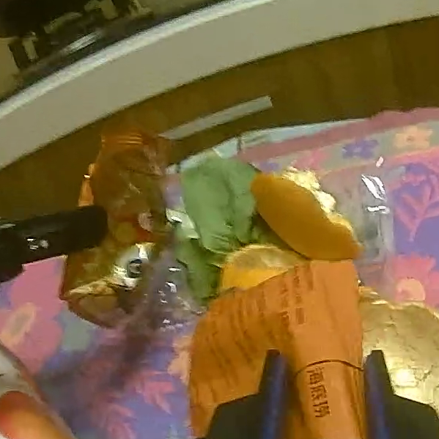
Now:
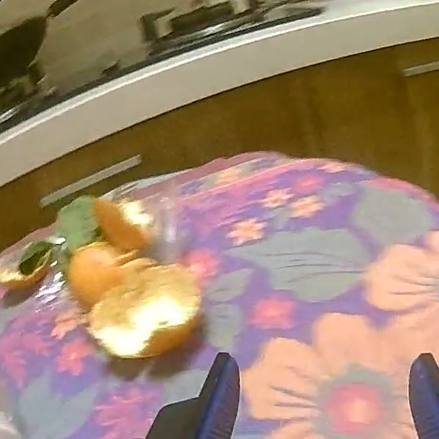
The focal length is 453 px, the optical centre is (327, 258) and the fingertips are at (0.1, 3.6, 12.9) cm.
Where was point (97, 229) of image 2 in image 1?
[254, 217]
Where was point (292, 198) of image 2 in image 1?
out of view
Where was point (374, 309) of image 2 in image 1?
out of view
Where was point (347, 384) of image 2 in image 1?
out of view
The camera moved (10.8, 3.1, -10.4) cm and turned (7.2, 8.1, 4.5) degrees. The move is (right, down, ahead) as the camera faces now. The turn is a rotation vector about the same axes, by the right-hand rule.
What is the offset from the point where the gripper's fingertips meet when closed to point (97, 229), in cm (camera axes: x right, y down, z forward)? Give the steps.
Same point in image 1: (254, 217)
Lens distortion: too large to triangulate
Estimated depth ≈ 30.4 cm
Right of the camera ≈ -17.1 cm
Down from the camera ≈ -2.1 cm
Offset = (right, down, depth) - fingertips = (-17.1, -2.1, 30.4) - (0.1, 3.6, 12.9) = (-17.2, -5.7, 17.5) cm
Between the fingers? no
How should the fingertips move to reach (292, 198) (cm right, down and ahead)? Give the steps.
Same point in image 1: out of view, so can't triangulate
Estimated depth ≈ 36.6 cm
Right of the camera = (x - centre x) × depth / focal length = (292 - 327) × 36.6 / 453 = -2.8 cm
Down from the camera = (y - centre y) × depth / focal length = (198 - 258) × 36.6 / 453 = -4.8 cm
Offset = (right, down, depth) - fingertips = (-2.8, -4.8, 36.6) - (0.1, 3.6, 12.9) = (-2.9, -8.4, 23.7) cm
Between the fingers? no
